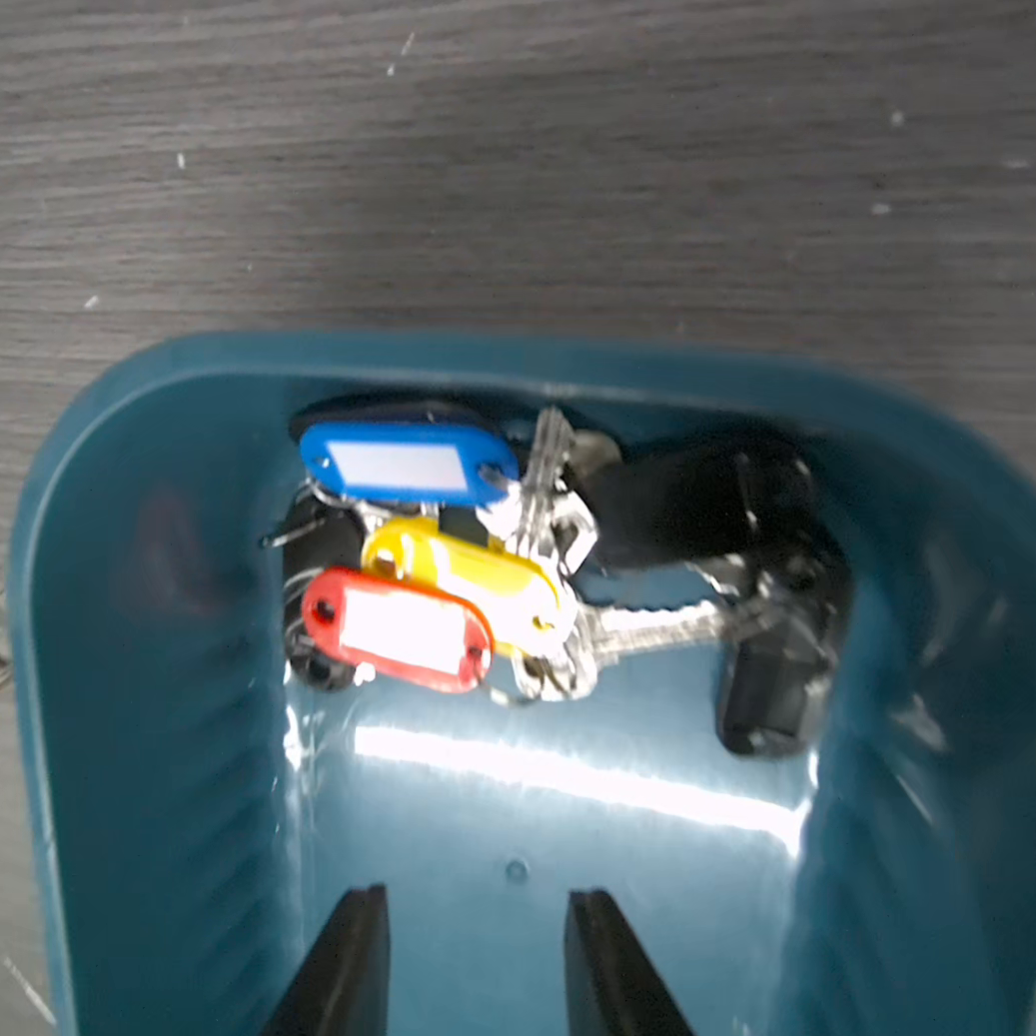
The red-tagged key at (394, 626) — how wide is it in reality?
2.1 centimeters
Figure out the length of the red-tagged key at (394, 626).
4.5 centimeters
